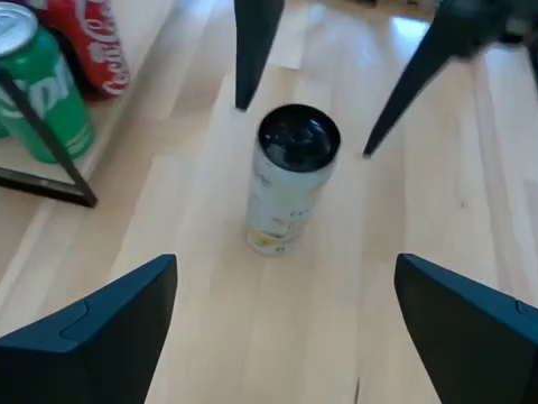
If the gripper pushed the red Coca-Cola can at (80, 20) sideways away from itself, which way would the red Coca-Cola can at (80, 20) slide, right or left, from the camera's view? left
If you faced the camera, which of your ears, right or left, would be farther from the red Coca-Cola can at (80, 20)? left
